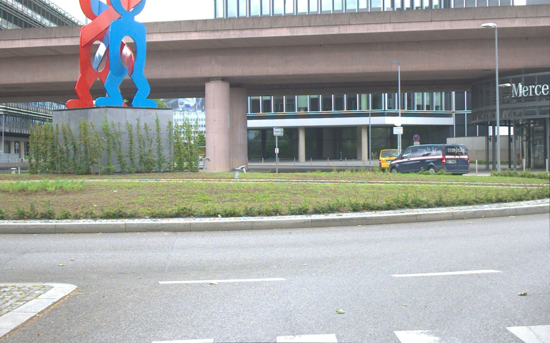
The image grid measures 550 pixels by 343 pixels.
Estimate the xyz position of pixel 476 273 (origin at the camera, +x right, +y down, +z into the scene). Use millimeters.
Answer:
(2667, 1378, 12873)

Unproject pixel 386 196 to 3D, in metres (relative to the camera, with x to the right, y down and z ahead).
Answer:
(2.82, 0.70, 24.42)

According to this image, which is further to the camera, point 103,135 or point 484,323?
point 103,135

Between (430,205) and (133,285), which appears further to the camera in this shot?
(430,205)

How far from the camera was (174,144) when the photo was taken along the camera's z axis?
1418 inches

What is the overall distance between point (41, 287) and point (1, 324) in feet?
8.62

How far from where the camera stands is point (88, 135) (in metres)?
34.5

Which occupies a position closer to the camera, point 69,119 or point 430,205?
point 430,205

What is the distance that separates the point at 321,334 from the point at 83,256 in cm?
715

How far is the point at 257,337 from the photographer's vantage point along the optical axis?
318 inches

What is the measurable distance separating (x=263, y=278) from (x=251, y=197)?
1114 cm

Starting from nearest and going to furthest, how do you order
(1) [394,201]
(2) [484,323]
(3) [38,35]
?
(2) [484,323] < (1) [394,201] < (3) [38,35]

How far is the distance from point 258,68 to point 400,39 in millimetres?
11804

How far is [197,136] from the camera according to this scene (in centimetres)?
3624

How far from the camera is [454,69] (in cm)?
7473

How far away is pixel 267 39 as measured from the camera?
75507 mm

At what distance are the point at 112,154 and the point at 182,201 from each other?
1262cm

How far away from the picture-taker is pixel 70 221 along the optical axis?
19403 millimetres

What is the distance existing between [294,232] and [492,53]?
58703 millimetres

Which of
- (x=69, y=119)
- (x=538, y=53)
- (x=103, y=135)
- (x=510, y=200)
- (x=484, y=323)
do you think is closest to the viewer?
(x=484, y=323)

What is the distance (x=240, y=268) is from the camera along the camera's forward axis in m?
13.5

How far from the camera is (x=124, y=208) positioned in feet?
65.4

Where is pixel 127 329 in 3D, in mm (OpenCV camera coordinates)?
(-1265, 1395, 8519)
